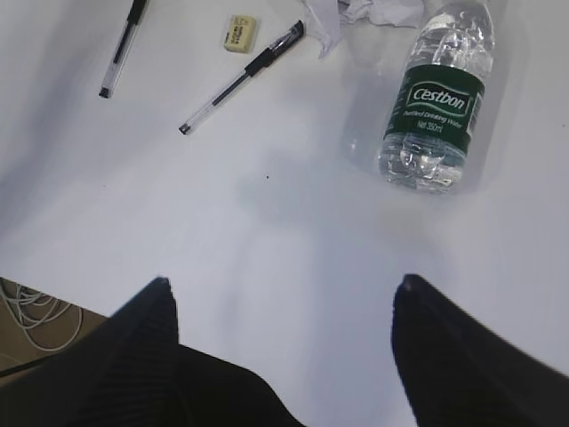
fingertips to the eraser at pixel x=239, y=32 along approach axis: 33.7 centimeters
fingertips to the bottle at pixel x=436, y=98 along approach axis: 20.5 centimeters
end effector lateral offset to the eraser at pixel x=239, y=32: left 3.3 centimeters
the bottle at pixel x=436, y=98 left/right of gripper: right
